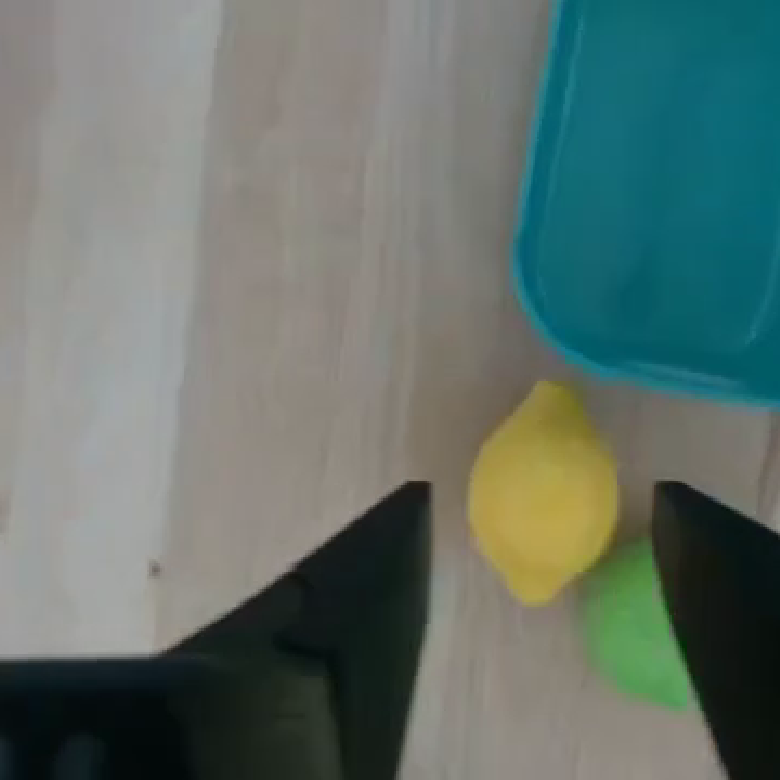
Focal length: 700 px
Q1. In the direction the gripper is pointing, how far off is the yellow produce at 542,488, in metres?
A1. ~0.07 metres

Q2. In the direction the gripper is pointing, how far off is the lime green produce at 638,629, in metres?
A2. ~0.07 metres

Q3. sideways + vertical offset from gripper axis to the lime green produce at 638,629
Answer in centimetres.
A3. Right by 3 centimetres, down by 7 centimetres

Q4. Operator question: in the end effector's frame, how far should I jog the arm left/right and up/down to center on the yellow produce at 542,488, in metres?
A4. Right by 0.01 metres, down by 0.03 metres

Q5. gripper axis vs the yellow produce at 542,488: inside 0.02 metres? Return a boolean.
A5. False

